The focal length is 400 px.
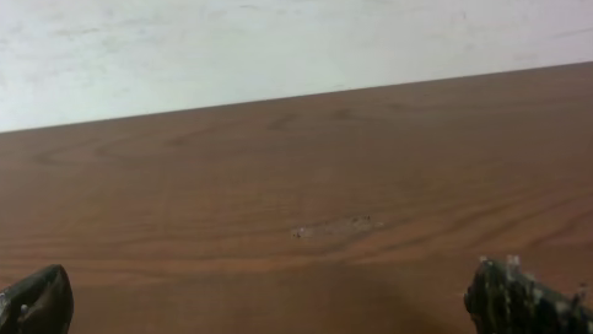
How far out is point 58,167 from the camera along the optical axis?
1.584 ft

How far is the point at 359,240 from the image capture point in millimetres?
340

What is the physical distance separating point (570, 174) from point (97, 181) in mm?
490

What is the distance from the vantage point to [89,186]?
0.444 m

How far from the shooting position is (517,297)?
0.082 metres

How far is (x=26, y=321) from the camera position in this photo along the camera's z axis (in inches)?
2.91

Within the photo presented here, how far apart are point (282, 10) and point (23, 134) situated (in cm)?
43.6

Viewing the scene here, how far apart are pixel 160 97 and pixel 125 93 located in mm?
53

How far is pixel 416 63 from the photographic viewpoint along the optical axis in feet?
1.969

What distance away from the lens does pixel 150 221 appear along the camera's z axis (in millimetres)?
381

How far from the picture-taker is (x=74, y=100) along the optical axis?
588 mm

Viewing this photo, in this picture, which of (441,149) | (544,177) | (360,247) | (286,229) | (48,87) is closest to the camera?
(360,247)

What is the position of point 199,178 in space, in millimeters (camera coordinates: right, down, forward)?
(-108, 13, 436)

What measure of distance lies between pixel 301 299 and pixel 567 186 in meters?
0.264

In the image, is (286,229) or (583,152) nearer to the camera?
(286,229)

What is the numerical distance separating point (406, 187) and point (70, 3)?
497mm

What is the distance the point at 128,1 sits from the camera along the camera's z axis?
52.2 cm

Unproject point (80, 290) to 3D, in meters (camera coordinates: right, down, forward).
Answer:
(-0.178, 0.102, 0.314)

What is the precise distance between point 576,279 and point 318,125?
1.005 ft

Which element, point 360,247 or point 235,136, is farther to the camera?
point 235,136

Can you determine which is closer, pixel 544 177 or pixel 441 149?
pixel 544 177

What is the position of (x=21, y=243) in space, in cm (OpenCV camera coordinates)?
(-26.9, 7.5, 36.8)

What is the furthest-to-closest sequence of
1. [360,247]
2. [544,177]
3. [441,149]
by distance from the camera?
[441,149]
[544,177]
[360,247]
